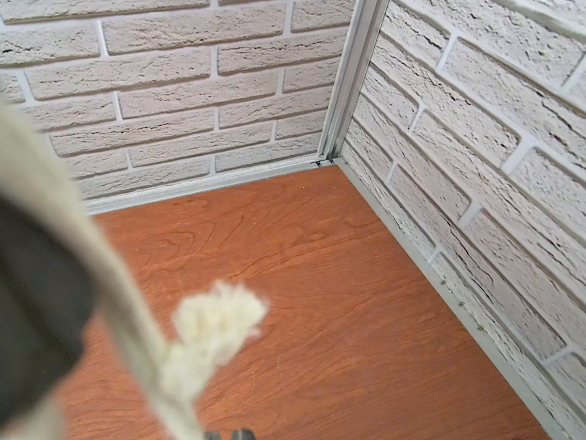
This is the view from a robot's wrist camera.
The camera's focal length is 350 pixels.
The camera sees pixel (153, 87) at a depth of 52.2 centimetres.
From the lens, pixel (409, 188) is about 61.8 centimetres away.
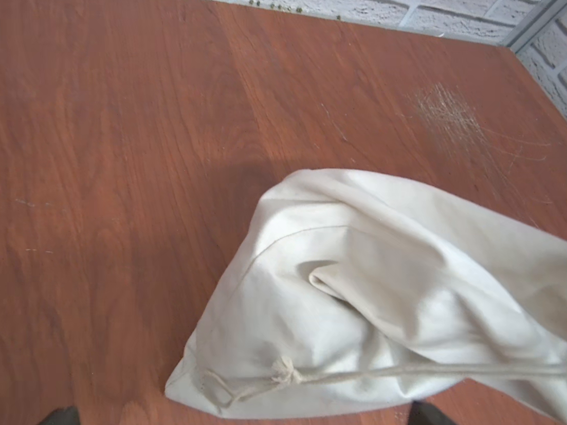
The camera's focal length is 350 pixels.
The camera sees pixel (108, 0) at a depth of 35.3 centimetres.
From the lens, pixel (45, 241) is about 22.1 centimetres away.
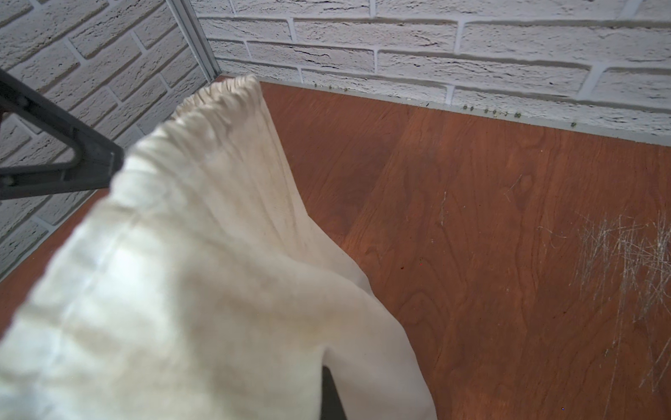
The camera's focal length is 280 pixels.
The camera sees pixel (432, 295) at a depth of 32.7 centimetres.
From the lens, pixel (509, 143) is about 43.7 centimetres away.
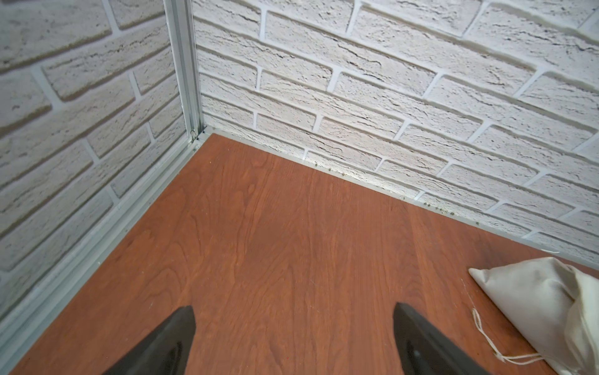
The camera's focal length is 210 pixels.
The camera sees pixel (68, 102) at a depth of 26.6 centimetres.
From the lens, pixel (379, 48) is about 36.0 centimetres away.
